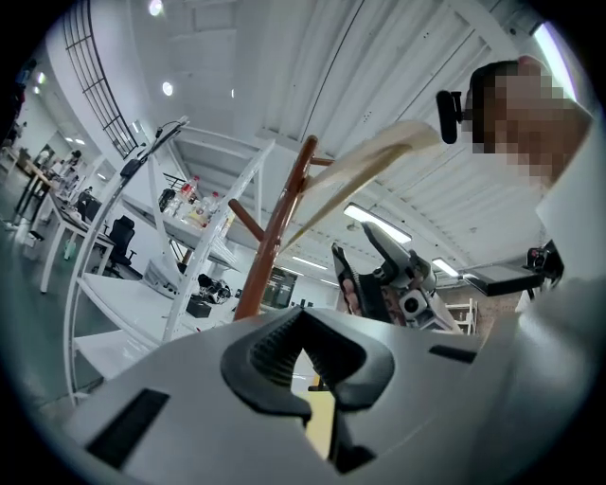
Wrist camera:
Query: How much larger is the depth of the spot at pixel 257,114 than that of the spot at pixel 182,218?
Result: 63.0 centimeters
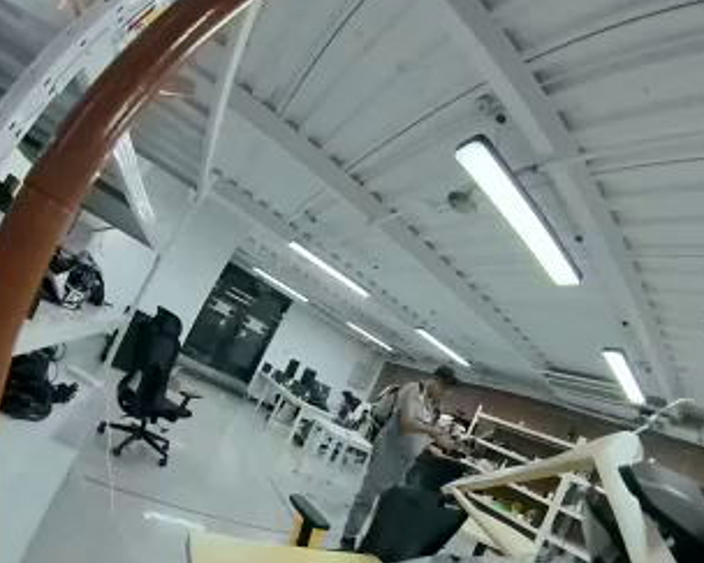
Query: How much larger is the depth of the spot at pixel 457,269 than that of the spot at pixel 429,209?
Result: 62.4 centimeters
